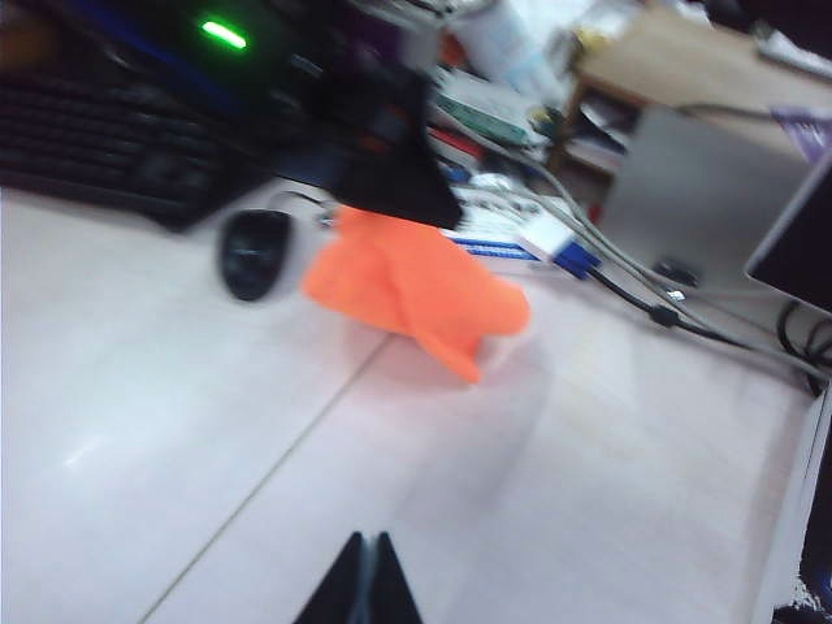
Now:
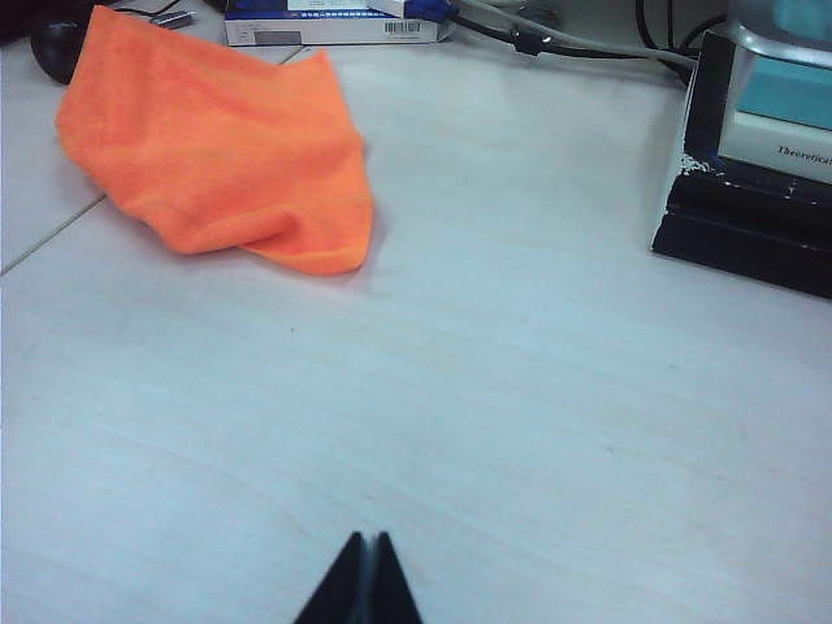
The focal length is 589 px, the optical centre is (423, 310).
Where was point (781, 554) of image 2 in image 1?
out of view
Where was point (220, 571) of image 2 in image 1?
out of view
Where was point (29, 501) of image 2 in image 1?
out of view
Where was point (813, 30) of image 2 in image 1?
out of view
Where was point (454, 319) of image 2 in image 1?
out of view
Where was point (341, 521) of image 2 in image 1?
out of view
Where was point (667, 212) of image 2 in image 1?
out of view
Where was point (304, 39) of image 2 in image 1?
hidden
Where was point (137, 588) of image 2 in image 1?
out of view
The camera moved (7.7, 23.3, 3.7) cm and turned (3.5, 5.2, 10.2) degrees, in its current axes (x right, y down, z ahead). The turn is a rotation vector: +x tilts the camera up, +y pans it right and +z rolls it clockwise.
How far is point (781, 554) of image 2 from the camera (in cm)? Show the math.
Same point in image 1: out of view, so can't triangulate
Depth ≈ 22.6 cm
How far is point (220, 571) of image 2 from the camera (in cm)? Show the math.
Same point in image 1: out of view, so can't triangulate
Depth ≈ 21.5 cm
